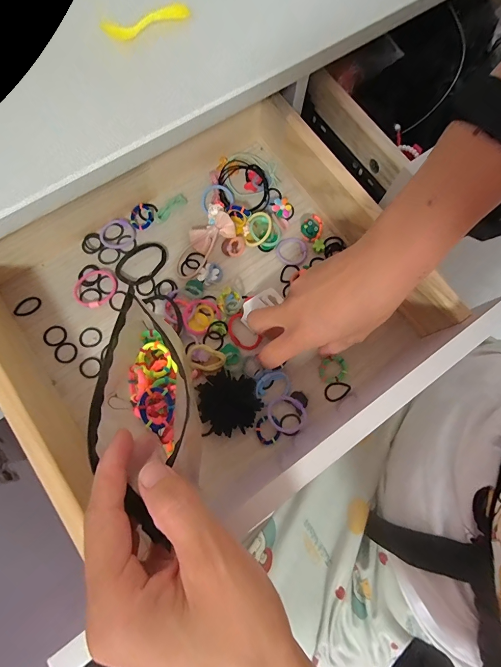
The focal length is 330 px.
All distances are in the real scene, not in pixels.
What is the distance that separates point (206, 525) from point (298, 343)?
147 millimetres

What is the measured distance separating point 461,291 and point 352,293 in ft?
2.411

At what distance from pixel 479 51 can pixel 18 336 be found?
532 millimetres

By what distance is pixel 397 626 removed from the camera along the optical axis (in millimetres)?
367

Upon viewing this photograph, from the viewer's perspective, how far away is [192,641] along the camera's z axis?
5.07 inches

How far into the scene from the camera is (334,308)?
238mm

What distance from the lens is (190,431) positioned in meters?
0.215

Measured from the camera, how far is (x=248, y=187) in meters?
0.360

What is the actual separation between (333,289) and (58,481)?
238mm

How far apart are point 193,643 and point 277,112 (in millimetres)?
388

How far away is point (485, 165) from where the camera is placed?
0.610 ft

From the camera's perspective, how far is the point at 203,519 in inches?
5.86

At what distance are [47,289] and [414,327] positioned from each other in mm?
364

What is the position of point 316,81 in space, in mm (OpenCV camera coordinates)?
(66, -250, 321)

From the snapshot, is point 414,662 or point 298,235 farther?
point 298,235

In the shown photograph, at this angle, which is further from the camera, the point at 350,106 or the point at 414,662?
the point at 350,106

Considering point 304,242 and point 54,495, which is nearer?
point 54,495

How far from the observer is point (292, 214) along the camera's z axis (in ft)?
1.176

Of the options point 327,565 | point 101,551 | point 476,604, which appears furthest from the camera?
point 327,565

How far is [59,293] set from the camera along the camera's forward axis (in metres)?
0.323

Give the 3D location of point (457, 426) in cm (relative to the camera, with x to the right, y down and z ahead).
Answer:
(20.9, 9.3, 33.1)

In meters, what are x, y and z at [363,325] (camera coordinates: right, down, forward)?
(0.083, -0.006, 0.240)

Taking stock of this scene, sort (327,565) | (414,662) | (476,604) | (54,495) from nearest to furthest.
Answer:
1. (414,662)
2. (54,495)
3. (476,604)
4. (327,565)
